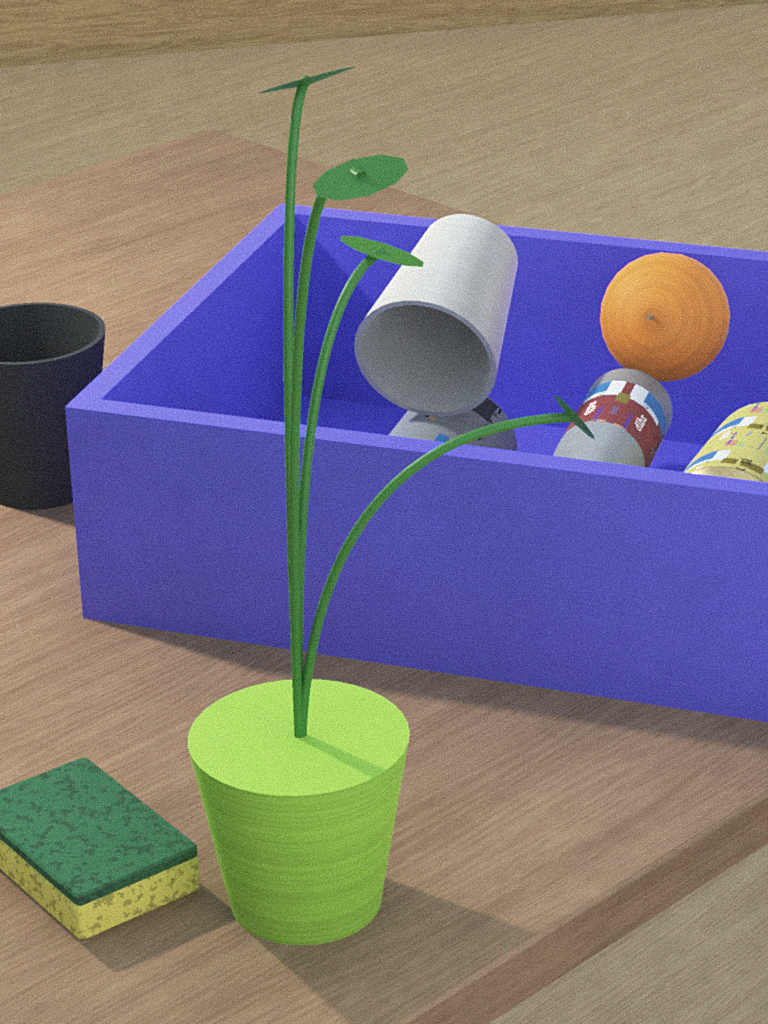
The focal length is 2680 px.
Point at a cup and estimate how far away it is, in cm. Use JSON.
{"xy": [432, 341], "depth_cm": 146.5}
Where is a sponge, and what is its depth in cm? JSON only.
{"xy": [91, 849], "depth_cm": 115.4}
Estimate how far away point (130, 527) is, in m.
1.353
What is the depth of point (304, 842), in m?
1.095
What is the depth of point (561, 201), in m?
3.922
